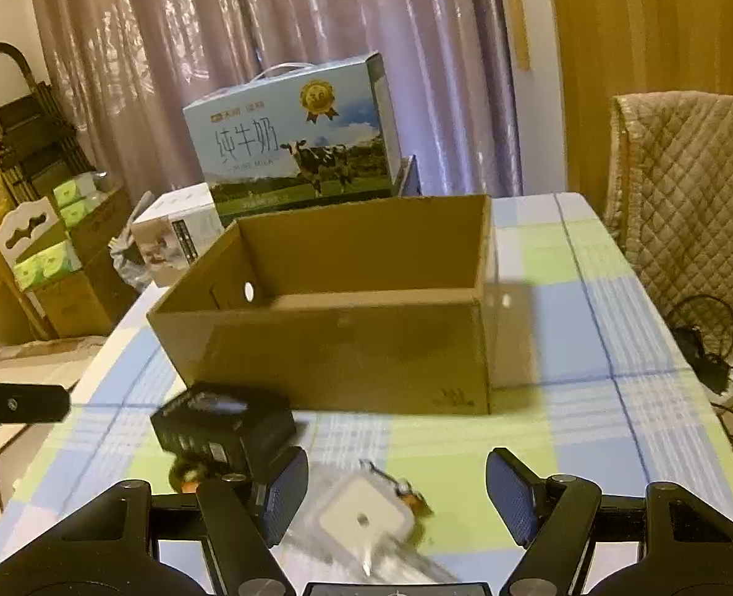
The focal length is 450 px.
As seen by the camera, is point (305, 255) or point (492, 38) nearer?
point (305, 255)

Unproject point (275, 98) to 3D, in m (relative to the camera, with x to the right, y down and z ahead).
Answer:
(-0.123, -0.268, 0.574)

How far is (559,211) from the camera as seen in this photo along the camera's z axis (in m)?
0.712

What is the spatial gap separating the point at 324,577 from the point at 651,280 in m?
0.727

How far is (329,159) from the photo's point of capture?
2.013ft

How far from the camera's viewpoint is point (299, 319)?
38.8 centimetres

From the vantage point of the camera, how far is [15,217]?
1318 millimetres

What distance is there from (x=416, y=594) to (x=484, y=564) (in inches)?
11.33

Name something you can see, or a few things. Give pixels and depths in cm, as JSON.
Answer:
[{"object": "black product box", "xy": [225, 426], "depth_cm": 39.1}, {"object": "open cardboard box", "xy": [337, 352], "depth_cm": 40.0}, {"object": "white square container", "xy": [364, 515], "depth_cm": 30.3}]

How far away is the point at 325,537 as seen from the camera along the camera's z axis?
28.7cm

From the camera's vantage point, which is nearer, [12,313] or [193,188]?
[193,188]

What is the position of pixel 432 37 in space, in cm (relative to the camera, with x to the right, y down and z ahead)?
(20.4, -87.3, 135.9)

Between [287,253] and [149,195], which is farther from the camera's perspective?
[149,195]

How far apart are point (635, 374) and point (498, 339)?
0.155 m

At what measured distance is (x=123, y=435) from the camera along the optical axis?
493 mm

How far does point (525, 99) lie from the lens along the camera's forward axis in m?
1.143

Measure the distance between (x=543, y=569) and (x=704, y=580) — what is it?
0.085ft

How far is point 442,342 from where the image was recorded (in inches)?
14.38
